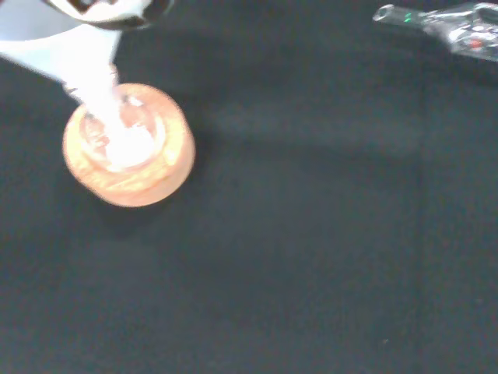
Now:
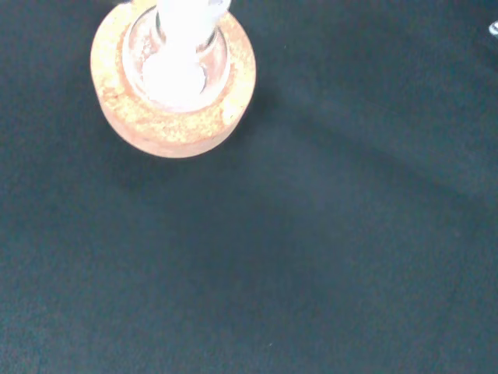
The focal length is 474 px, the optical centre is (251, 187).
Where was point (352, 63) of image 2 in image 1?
[271, 87]
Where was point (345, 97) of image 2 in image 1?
[273, 114]
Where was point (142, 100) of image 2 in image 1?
[107, 170]
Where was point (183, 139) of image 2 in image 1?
[143, 186]
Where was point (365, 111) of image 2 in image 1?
[293, 119]
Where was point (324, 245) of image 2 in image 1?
[287, 234]
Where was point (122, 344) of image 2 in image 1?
[145, 353]
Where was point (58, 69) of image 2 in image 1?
[55, 170]
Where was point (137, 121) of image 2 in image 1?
[108, 185]
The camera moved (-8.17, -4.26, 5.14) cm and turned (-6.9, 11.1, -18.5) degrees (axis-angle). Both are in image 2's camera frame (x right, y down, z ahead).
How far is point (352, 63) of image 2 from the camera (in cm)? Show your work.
In image 1: (271, 87)
Lens distortion: small
Without the rotation = (271, 87) rotated by (6.9, -11.1, 18.5) degrees = (221, 23)
Disparity in x = 221 − 352 = -131 px
Pixels from centre = 221 − 251 = -30 px
Depth = (focal length × move right − pixels from centre × move ahead) / disparity = (474 × (-8.17) − (-30) × 5.14) / (-131) = (-3872.58 − (-154.2)) / (-131) = -3718.38 / (-131) = 28.4 cm
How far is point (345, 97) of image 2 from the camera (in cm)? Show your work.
In image 1: (273, 114)
Lens distortion: small
Without the rotation = (273, 114) rotated by (6.9, -11.1, 18.5) degrees = (214, 51)
Disparity in x = 214 − 345 = -131 px
Pixels from centre = 214 − 251 = -37 px
Depth = (focal length × move right − pixels from centre × move ahead) / disparity = (474 × (-8.17) − (-37) × 5.14) / (-131) = (-3872.58 − (-190.18)) / (-131) = -3682.4 / (-131) = 28.1 cm
